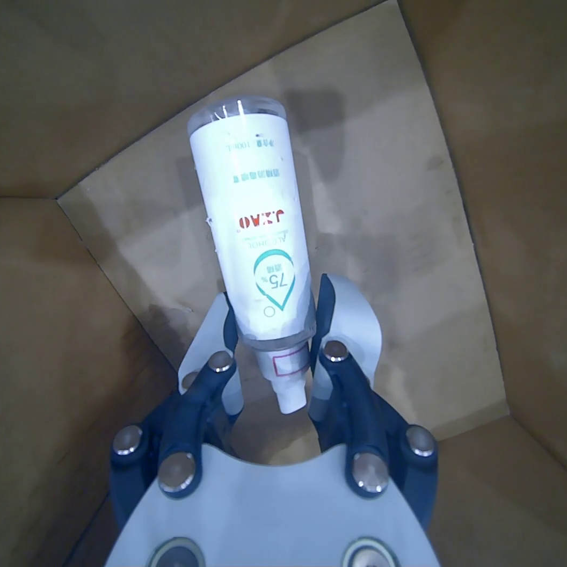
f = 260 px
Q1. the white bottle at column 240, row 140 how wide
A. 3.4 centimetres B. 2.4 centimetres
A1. A. 3.4 centimetres

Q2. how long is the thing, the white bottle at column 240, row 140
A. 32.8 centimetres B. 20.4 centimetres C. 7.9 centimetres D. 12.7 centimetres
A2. D. 12.7 centimetres

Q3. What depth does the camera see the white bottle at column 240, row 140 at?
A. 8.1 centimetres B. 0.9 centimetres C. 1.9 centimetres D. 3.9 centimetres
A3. A. 8.1 centimetres

